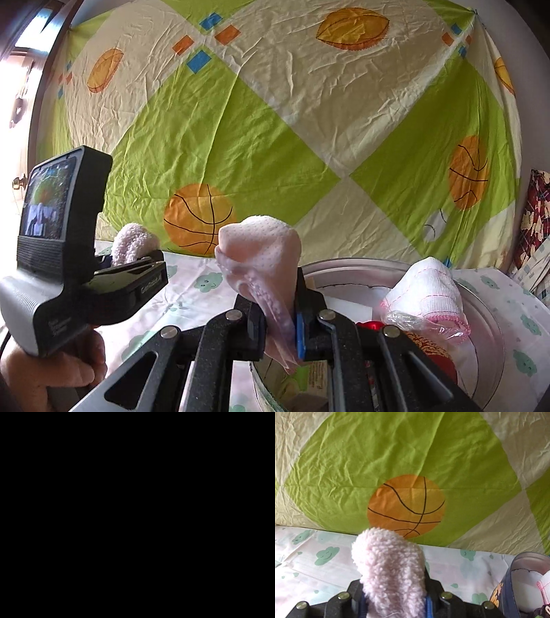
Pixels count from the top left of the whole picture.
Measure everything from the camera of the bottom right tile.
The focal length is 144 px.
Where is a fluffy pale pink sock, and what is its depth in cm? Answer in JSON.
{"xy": [392, 578], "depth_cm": 8.6}
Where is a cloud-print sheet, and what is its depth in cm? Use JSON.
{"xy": [289, 571], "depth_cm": 21.5}
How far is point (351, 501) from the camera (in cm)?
26.8
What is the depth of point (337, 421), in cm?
18.8
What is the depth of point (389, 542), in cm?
10.2
